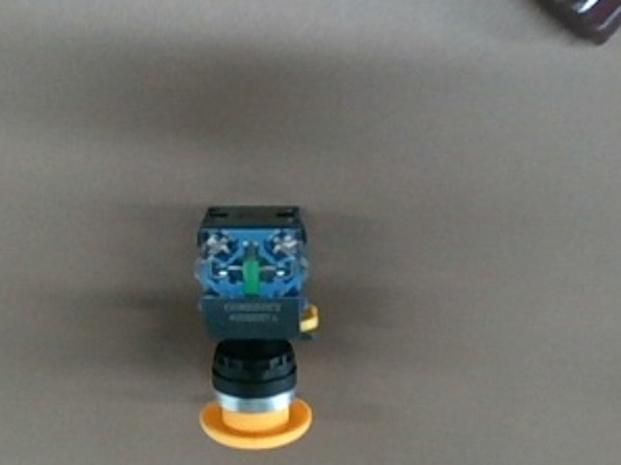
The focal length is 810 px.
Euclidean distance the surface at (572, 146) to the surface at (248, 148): 11.2cm
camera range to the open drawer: not in frame
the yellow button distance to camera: 27.5cm
